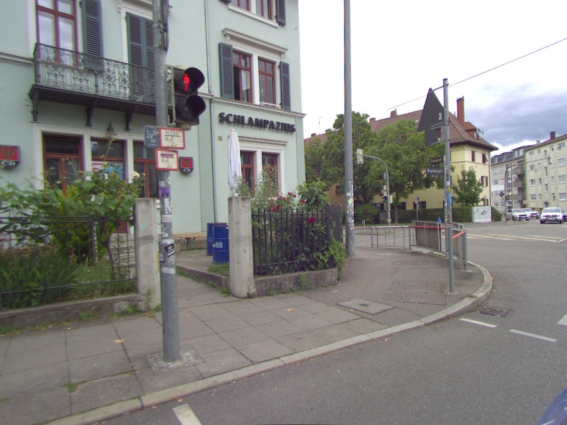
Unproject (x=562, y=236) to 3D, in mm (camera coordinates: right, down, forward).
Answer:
(13524, 1099, 16528)

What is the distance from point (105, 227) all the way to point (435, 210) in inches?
1579

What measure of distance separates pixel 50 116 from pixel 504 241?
17.9 meters

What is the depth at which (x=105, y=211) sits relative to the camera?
492 centimetres

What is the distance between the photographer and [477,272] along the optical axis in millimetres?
7849

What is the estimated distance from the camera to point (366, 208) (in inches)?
1658

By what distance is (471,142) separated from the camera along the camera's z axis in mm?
41461

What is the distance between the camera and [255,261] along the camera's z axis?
6.96 meters

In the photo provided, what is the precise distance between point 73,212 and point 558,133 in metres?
83.6

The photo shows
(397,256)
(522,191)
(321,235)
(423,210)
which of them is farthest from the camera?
(522,191)

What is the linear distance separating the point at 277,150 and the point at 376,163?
24.8m

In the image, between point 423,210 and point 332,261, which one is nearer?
point 332,261

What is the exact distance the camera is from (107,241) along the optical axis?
18.0 ft

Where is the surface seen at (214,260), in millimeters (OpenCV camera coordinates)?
(-1466, 987, 7569)

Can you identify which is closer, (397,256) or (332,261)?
(332,261)

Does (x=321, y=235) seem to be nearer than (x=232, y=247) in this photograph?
No

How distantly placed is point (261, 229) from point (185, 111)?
10.6ft

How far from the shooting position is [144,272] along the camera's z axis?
323 inches

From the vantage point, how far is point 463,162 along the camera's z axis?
40884 mm

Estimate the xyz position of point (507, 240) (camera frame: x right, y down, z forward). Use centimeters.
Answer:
(1067, 128, 1632)

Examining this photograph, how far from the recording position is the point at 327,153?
43894 millimetres

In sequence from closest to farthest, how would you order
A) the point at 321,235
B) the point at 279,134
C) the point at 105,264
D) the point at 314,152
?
the point at 105,264, the point at 321,235, the point at 279,134, the point at 314,152

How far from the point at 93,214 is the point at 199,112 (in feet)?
8.32
